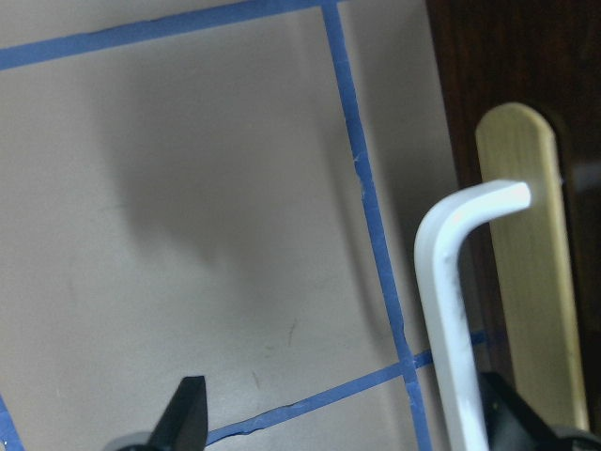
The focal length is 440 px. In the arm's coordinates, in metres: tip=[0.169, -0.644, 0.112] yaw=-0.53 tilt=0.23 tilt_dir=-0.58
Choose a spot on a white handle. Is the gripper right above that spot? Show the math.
White handle: pixel (479, 204)
Spot straight below the gripper: (282, 298)
Error right in the picture ≈ 0.059 m
Error up in the picture ≈ 0.064 m
Picture right, in the arm's axes = (cos(yaw), sin(yaw)) = (cos(-0.53), sin(-0.53)) = (0.863, -0.506)
Picture up, in the arm's axes = (-sin(yaw), cos(yaw)) = (0.506, 0.863)
Move = error right × picture right + error up × picture up = 0.059 × (0.863, -0.506) + 0.064 × (0.506, 0.863) = (0.083, 0.025) m
Goal = tip + move = (0.169, -0.644) + (0.083, 0.025) = (0.252, -0.619) m
Length of the move = √(0.083² + 0.025²) = 0.087 m
Lined up (within 0.02 m)? 0.087 ≥ 0.02, so no
